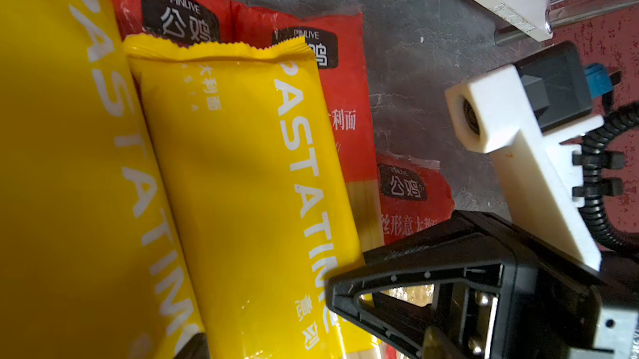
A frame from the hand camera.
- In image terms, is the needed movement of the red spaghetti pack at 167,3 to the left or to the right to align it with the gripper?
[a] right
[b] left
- [a] right
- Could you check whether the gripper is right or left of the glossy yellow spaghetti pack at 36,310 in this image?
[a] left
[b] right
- [b] right
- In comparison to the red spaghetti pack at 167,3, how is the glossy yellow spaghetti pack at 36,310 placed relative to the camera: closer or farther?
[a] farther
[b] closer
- [b] closer
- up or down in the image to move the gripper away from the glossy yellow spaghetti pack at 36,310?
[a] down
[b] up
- [a] down
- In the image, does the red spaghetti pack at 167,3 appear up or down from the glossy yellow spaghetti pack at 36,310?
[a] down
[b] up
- [b] up
